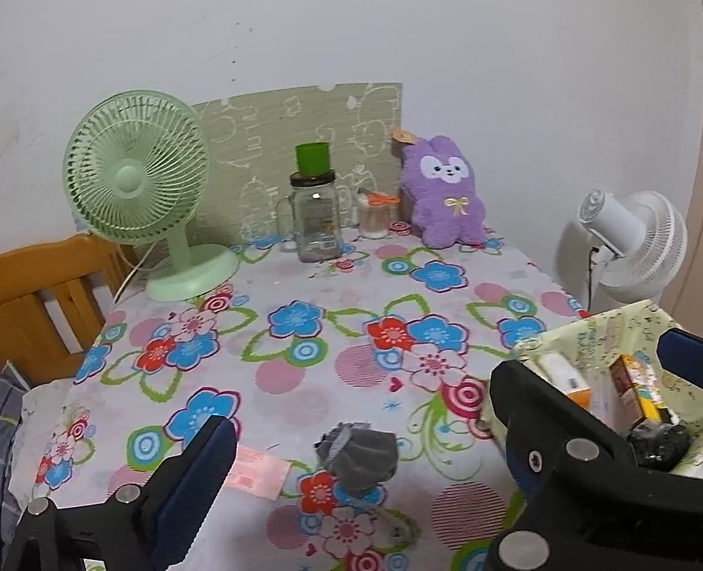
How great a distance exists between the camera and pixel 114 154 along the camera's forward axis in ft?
1.161

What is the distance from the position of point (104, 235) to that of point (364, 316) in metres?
0.382

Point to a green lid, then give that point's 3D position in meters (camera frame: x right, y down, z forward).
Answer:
(313, 160), at (-0.058, -0.188, 0.514)

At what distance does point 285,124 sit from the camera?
0.597 m

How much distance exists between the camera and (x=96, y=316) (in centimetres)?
65.2

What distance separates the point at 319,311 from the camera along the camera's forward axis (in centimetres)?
45.9

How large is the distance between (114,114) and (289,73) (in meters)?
0.324

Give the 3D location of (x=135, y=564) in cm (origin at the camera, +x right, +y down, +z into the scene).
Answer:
(-4.3, 5.2, 4.4)

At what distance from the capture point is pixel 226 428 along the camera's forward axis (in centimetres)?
10.4

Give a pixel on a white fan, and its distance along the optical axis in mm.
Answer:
(628,239), 623 mm

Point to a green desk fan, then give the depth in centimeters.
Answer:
(137, 187), 38.2 centimeters

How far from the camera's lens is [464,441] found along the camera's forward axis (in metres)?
0.277

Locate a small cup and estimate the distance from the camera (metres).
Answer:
[373,213], 0.625 metres

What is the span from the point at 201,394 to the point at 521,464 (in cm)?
34.8

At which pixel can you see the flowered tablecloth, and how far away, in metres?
(308,368), 0.372 metres

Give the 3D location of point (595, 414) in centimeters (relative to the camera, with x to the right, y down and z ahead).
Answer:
(19.6, 9.9, 22.5)

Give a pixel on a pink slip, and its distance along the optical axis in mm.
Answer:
(255, 470), 260 mm

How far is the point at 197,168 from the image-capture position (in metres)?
0.420

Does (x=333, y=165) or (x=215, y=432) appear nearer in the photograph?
(x=215, y=432)

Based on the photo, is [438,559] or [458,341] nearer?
[438,559]

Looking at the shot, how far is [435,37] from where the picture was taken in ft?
1.814

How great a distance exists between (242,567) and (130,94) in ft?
1.634

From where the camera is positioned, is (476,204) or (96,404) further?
(476,204)
